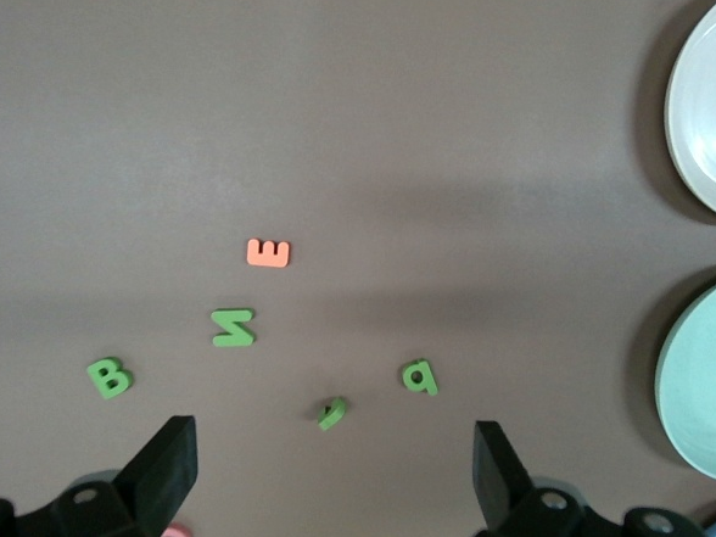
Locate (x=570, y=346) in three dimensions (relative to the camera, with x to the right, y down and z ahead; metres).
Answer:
(0.187, 0.068, 0.411)

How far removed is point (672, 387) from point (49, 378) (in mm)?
533

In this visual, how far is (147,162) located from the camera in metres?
0.361

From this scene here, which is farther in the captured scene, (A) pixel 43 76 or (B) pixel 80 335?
(B) pixel 80 335

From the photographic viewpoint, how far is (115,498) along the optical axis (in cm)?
10.5

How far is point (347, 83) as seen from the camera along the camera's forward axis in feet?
1.187

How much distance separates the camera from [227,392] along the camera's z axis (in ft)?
1.298

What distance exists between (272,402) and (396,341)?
0.383 feet

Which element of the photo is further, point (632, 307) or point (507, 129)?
point (632, 307)

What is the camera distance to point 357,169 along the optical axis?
37.3 cm

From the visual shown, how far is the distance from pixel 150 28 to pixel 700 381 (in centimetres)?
54.6

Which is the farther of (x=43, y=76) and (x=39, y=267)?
(x=39, y=267)

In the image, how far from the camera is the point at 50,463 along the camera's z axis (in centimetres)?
39.5

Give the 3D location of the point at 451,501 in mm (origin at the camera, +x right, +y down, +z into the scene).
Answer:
(85, 211, 427)

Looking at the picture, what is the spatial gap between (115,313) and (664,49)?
19.36 inches

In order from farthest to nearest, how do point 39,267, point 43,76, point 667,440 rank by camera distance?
point 667,440
point 39,267
point 43,76

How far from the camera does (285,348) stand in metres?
0.393

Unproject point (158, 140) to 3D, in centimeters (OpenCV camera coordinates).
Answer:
(-15.2, -9.7, 35.9)

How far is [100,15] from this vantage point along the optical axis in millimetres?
342

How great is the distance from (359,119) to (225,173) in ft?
0.368

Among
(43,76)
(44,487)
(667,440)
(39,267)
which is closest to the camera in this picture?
(43,76)

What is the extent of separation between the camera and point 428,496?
42.5cm

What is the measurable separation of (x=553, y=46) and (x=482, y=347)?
251 millimetres
